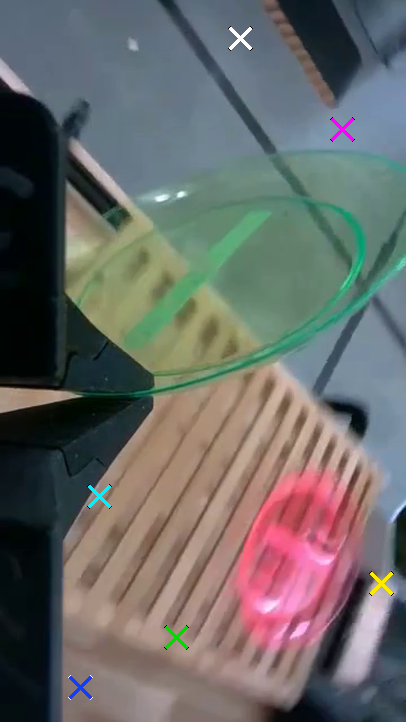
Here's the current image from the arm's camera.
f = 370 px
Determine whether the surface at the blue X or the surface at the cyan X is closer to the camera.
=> The surface at the cyan X.
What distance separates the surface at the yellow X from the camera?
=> 49 cm.
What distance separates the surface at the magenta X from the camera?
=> 201 cm.
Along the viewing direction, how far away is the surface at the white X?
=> 168 cm.
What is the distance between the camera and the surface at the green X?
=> 29 cm.
